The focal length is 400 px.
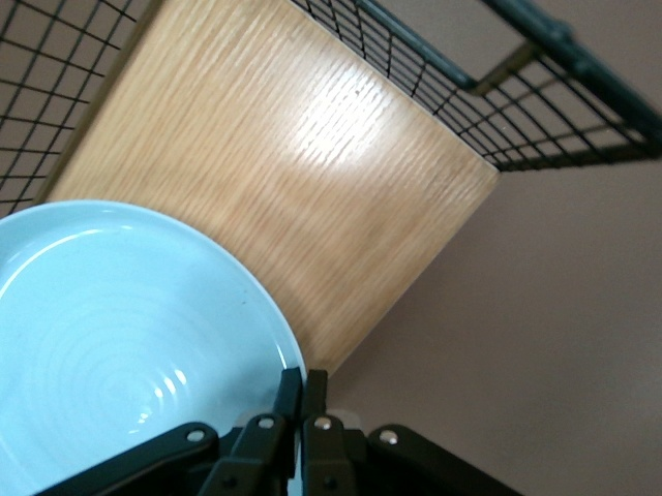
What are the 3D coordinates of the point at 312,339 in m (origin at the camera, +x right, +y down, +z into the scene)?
(-0.009, 0.038, 0.168)

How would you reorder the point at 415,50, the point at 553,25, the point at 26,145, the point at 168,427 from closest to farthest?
1. the point at 553,25
2. the point at 168,427
3. the point at 415,50
4. the point at 26,145

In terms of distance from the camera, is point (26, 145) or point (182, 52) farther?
point (26, 145)

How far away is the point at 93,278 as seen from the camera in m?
0.16

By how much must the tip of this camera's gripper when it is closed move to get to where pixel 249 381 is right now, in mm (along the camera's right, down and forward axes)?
(-24, -5, 1)

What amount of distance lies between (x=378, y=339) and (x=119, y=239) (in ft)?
0.78

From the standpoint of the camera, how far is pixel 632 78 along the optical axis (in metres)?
0.29

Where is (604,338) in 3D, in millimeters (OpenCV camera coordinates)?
(224, 73, 327)

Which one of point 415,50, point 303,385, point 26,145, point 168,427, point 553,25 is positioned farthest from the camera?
point 26,145

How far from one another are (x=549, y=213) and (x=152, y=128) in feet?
0.94

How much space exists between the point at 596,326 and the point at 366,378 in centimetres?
19.5

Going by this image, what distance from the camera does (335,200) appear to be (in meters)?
0.16

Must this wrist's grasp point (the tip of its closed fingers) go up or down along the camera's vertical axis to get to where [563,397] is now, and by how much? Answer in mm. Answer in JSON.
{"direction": "down", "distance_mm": 67}

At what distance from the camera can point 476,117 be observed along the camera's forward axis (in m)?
0.31

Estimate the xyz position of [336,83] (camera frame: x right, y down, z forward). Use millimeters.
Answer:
(1, -62, 150)

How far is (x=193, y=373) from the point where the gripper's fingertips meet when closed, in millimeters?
48

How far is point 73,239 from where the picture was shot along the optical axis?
0.16 m

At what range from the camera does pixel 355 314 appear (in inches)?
6.58

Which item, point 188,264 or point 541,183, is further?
point 541,183

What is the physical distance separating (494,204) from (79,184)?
0.906ft

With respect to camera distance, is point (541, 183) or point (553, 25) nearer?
point (553, 25)

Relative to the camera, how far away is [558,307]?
1.067 ft

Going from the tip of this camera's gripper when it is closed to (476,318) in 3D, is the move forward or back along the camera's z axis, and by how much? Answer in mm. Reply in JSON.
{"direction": "forward", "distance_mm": 169}

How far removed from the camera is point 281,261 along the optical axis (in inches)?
6.47

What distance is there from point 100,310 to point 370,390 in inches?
9.91

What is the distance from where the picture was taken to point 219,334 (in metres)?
0.16

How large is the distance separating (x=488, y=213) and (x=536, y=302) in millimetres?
85
